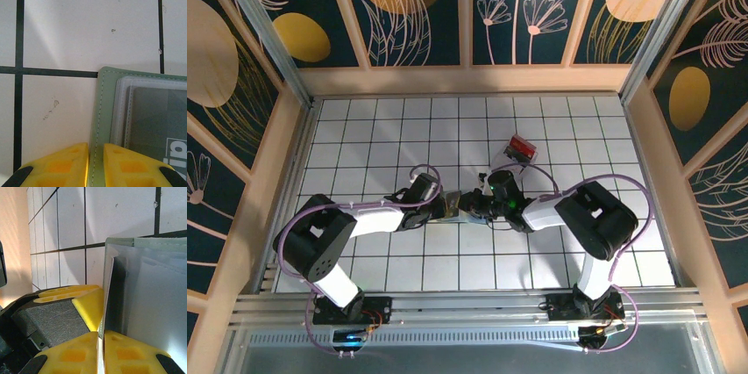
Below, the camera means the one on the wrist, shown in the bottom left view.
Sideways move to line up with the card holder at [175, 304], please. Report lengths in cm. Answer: right by 4.3 centimeters
